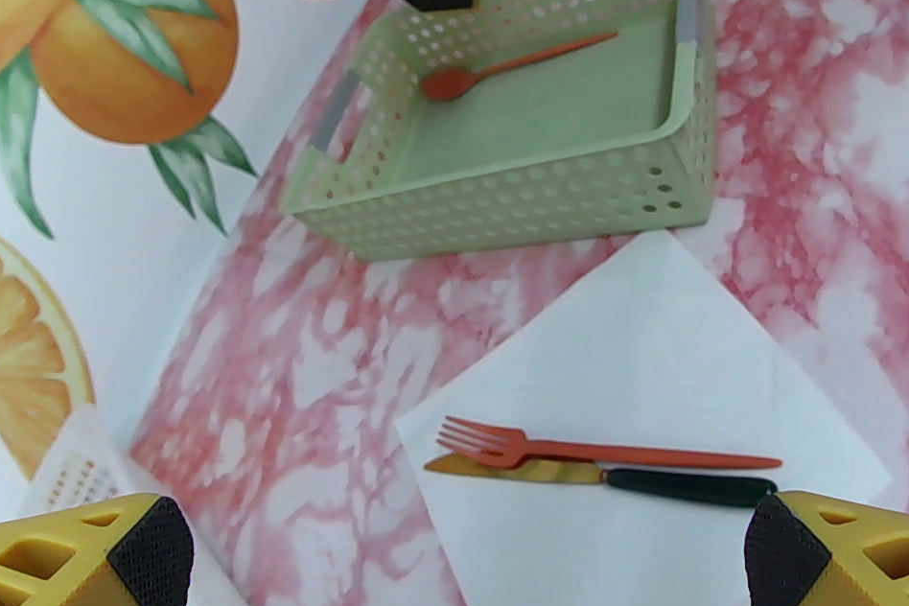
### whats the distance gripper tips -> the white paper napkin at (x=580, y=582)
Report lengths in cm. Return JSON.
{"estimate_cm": 21.7}

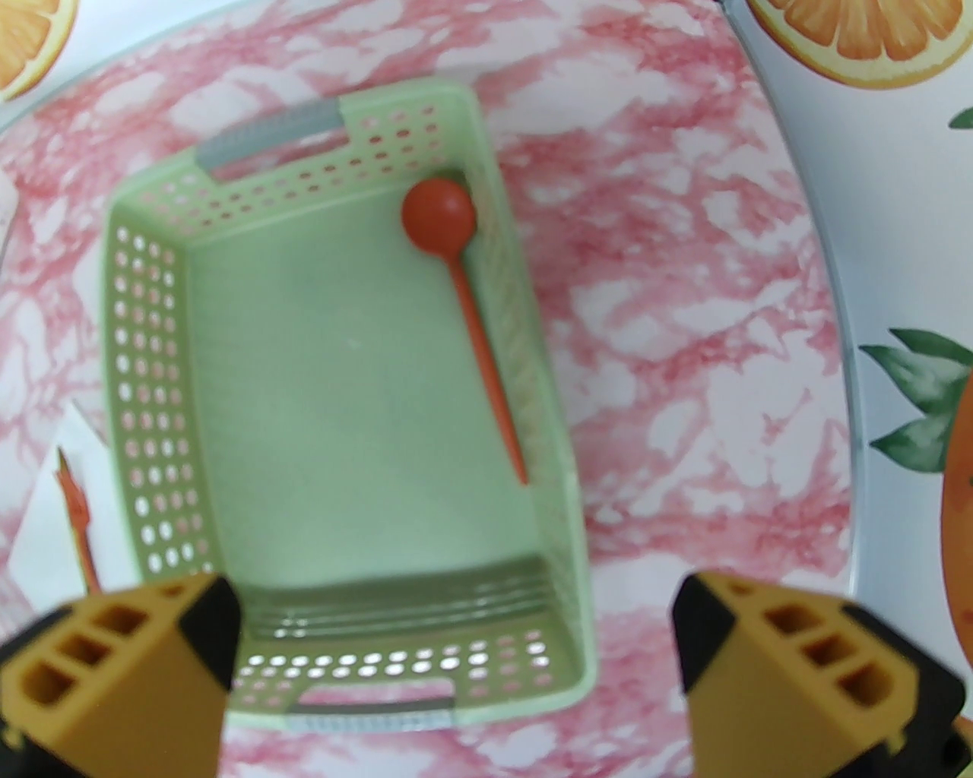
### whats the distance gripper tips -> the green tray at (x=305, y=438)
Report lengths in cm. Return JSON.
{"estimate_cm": 20.8}

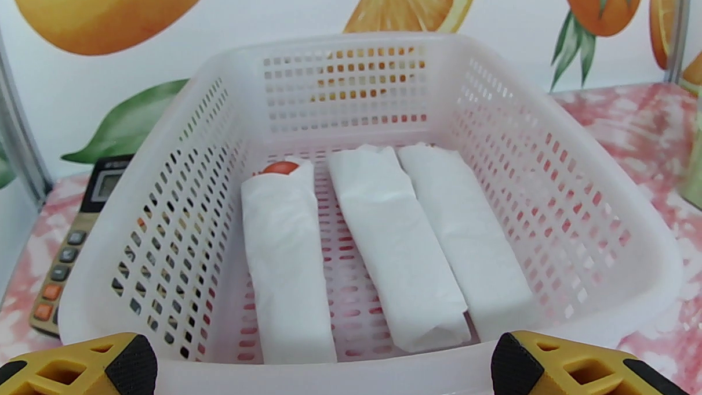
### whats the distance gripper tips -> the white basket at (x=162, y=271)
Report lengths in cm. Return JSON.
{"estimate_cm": 14.6}

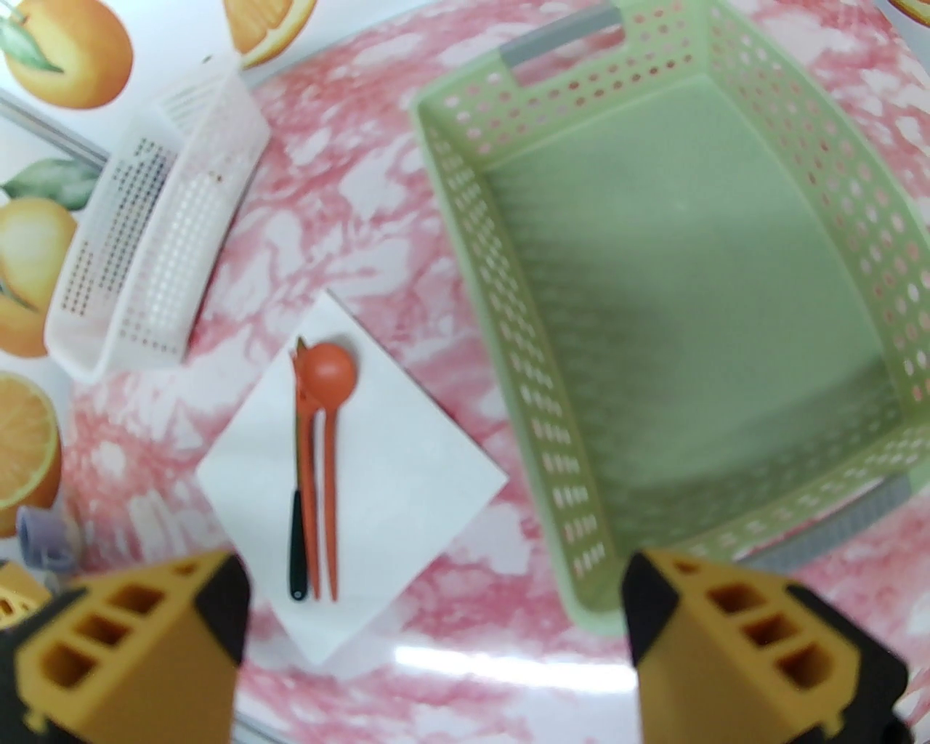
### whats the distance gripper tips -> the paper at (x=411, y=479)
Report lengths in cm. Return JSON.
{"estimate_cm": 20.0}

